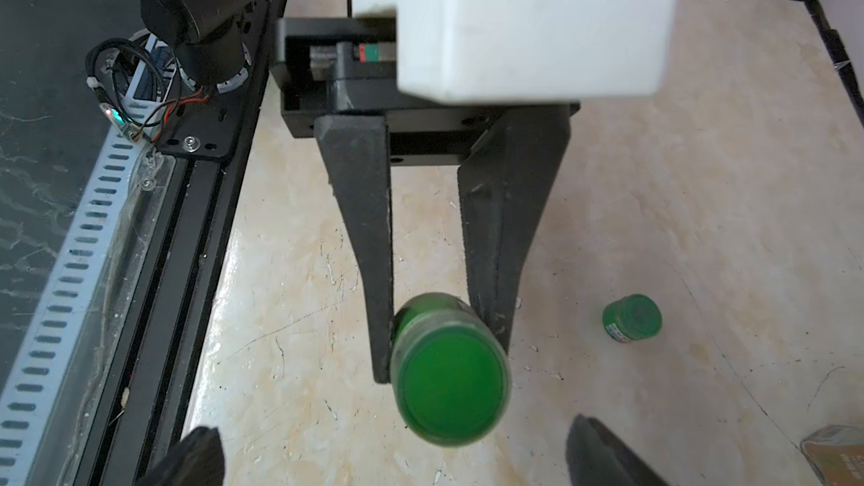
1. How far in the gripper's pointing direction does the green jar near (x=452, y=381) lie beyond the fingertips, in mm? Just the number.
21
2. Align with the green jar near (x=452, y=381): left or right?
right
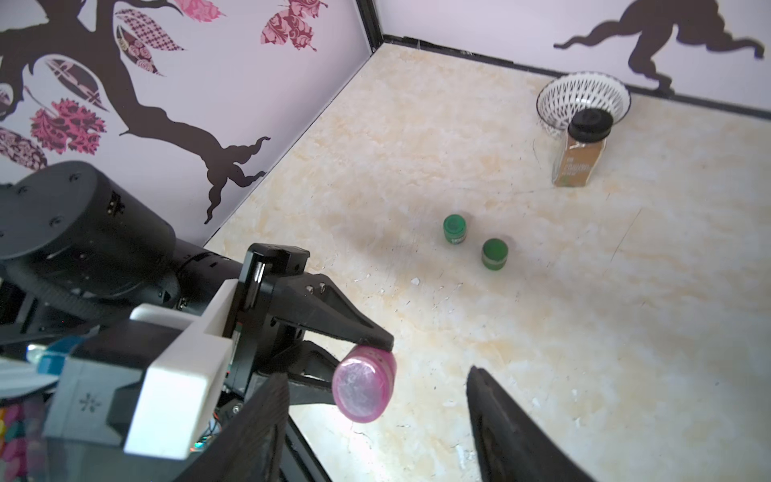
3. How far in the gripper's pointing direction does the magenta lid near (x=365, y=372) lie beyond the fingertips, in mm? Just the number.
36
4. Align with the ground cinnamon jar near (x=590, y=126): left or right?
right
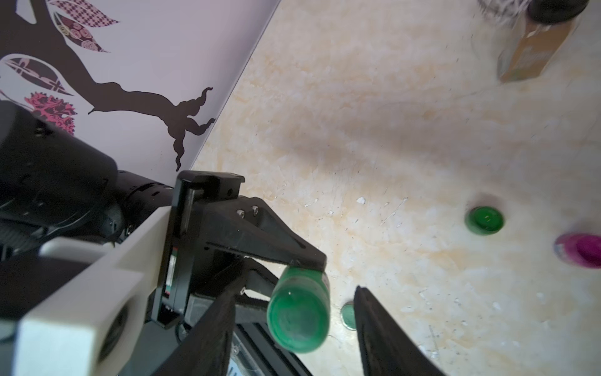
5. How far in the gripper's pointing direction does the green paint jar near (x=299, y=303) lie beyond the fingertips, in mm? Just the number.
6
